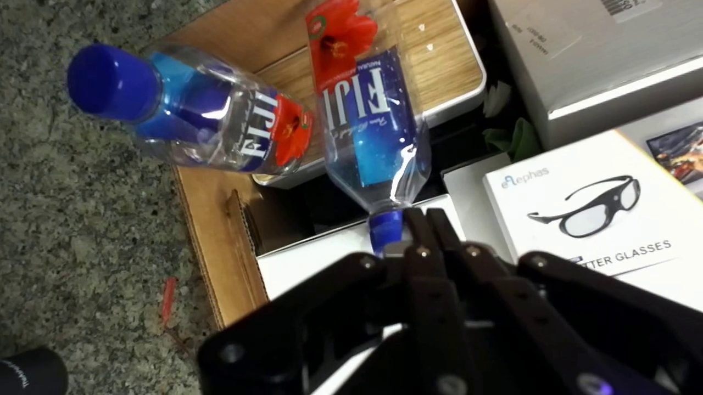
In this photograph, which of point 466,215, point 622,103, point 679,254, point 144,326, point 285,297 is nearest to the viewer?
point 285,297

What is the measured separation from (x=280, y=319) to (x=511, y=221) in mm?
189

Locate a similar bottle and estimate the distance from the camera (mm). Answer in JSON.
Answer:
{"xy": [219, 115], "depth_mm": 211}

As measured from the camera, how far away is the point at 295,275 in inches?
10.86

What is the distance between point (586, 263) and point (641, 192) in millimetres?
49

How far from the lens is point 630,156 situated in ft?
0.746

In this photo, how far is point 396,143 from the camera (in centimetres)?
23.3

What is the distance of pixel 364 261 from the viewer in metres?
0.121

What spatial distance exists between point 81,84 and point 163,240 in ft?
0.915

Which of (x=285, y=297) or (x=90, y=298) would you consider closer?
(x=285, y=297)

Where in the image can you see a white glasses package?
(593, 214)

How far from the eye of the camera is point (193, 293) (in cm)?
41.1

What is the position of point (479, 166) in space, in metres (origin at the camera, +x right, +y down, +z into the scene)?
(0.094, -0.024, 0.304)

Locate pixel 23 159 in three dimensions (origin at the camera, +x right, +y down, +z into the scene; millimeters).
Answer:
(-380, -45, 463)

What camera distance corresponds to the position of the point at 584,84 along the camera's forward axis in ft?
0.813

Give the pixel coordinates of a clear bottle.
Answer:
(373, 127)

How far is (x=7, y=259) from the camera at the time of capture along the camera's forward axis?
1.519 ft

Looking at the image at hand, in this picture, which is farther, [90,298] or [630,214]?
[90,298]

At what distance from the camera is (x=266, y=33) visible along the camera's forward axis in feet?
0.961

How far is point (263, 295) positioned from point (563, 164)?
211 millimetres
